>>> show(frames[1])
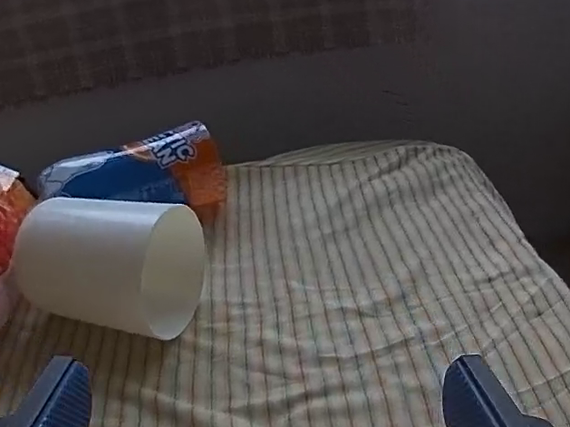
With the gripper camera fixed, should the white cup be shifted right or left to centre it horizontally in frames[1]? right
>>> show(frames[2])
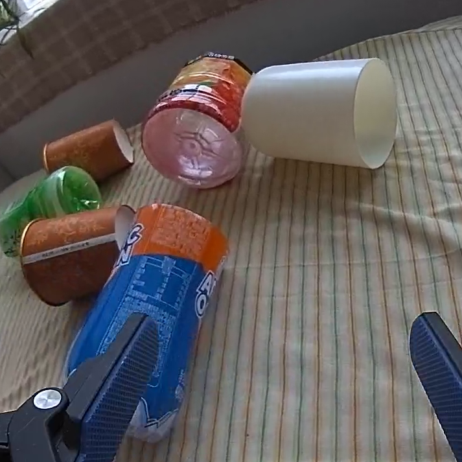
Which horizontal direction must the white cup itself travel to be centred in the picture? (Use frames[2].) left
